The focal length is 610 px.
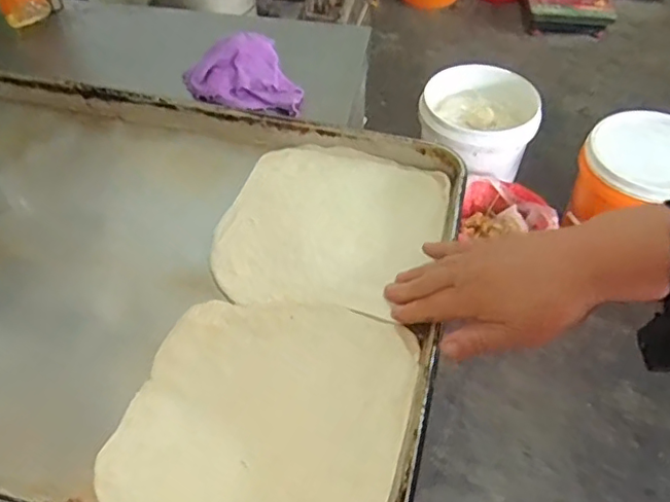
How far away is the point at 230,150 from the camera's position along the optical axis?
0.606 metres

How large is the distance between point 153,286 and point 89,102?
0.838ft

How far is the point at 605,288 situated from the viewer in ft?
1.237

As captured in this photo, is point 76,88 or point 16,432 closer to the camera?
point 16,432

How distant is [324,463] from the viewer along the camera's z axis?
0.403 metres

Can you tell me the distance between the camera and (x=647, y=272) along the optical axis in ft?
1.190

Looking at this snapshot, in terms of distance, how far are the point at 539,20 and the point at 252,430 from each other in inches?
103.06

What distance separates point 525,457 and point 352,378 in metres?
1.047

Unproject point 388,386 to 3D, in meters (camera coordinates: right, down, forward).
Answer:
(0.039, 0.098, 0.434)

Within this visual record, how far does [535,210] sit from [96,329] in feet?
4.121

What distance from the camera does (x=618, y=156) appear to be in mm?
1467

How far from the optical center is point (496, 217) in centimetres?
159.0

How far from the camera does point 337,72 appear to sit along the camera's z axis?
0.967m

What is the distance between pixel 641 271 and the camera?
1.196 feet

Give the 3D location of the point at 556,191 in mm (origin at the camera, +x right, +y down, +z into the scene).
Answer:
(769, -204, 2131)

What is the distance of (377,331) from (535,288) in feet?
0.409

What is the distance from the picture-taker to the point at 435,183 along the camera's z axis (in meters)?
0.575

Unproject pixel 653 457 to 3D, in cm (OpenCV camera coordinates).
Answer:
(72.9, 47.4, 137.6)

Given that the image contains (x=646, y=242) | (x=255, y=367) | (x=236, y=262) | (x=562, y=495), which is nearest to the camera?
(x=646, y=242)

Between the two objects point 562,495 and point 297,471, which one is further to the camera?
point 562,495

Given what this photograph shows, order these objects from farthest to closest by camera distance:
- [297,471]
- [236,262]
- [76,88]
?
[76,88]
[236,262]
[297,471]

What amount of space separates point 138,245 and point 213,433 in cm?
20.2
